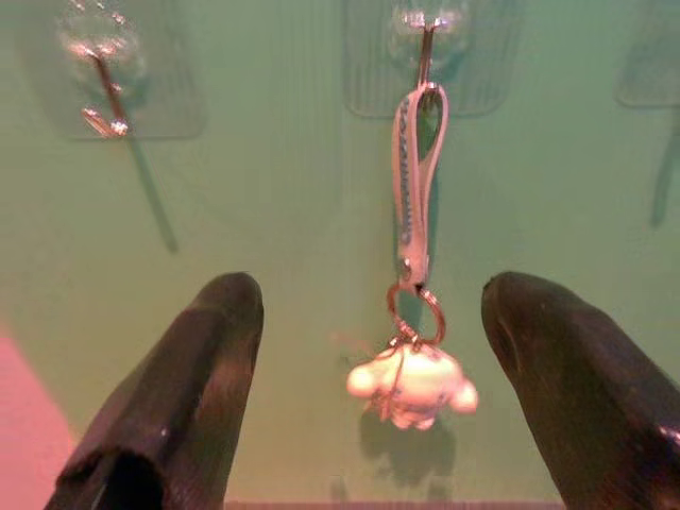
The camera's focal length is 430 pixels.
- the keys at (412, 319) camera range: 182 mm
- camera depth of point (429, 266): 166 mm
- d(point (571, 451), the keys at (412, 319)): 112 mm
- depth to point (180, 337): 70 mm
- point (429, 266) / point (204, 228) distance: 85 mm
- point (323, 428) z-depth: 234 mm
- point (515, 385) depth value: 89 mm
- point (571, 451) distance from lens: 70 mm
